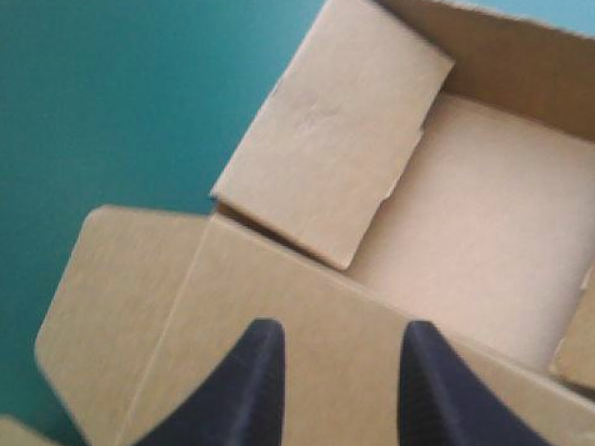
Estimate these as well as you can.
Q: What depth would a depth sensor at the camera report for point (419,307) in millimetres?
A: 406 mm
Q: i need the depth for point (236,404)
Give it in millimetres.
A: 88 mm
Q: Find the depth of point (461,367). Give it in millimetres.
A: 98 mm
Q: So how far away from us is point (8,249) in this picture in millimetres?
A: 523 mm
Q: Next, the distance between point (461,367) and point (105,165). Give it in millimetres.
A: 474 mm
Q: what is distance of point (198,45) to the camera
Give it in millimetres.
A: 550 mm
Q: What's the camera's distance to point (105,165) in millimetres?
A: 529 mm
